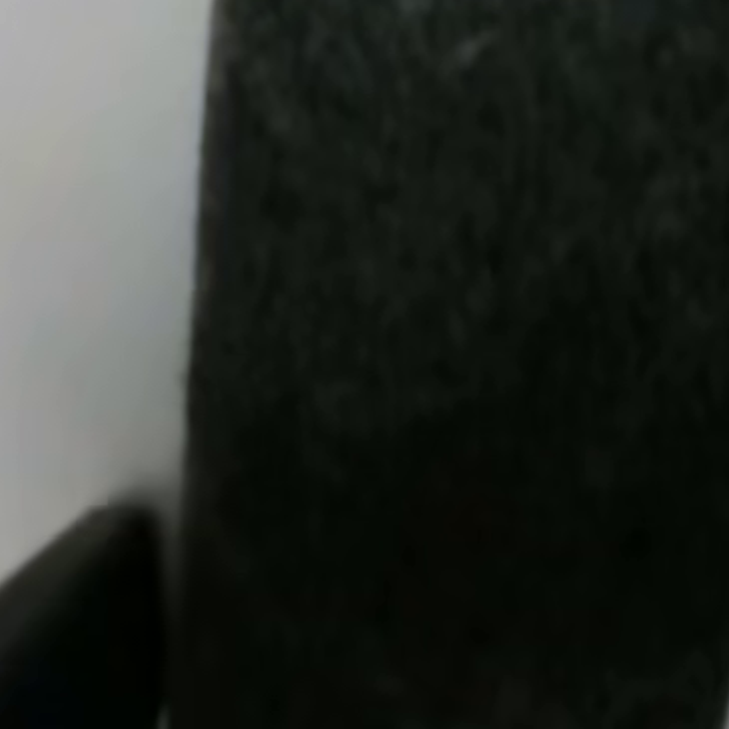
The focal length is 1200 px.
**My fingers need to get to the dark green flat block. Left or right, up or down, forward or back, by how much each, in millimeters? Use signs: + is right and down and forward.**
(-3, -35, +1)

